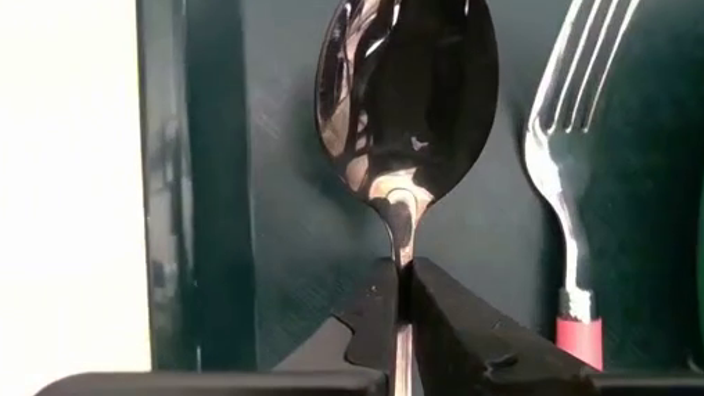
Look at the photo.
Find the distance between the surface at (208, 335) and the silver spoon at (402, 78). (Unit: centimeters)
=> About 7.4 cm.
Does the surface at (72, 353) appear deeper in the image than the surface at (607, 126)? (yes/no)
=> No.
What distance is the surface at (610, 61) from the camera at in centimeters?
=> About 14.3 cm.
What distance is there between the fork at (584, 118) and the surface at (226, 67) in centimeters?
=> About 10.9 cm.
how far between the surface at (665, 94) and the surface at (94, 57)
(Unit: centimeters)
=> About 17.2 cm.
